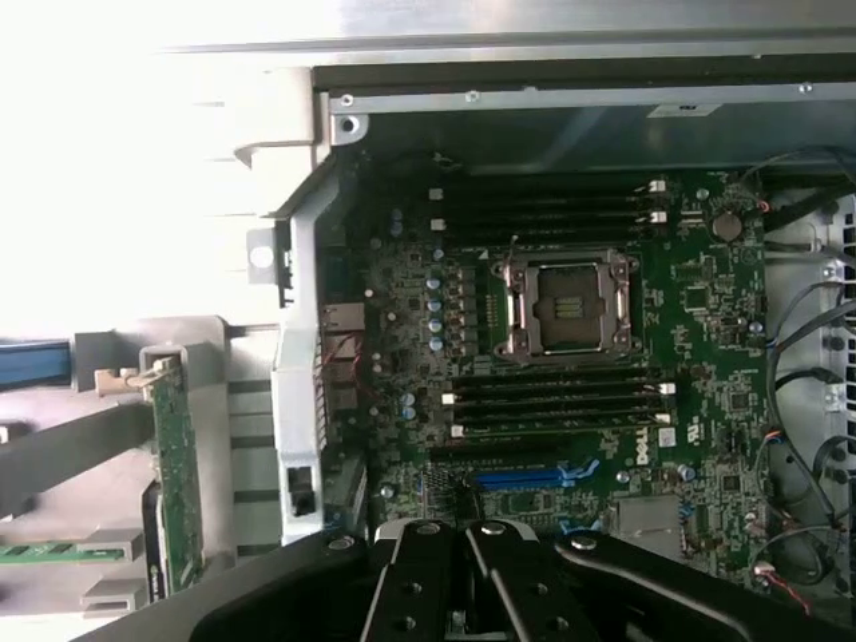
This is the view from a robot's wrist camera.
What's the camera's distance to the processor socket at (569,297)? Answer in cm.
I'd say 36.0 centimeters.
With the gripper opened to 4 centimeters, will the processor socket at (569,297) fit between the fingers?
nope
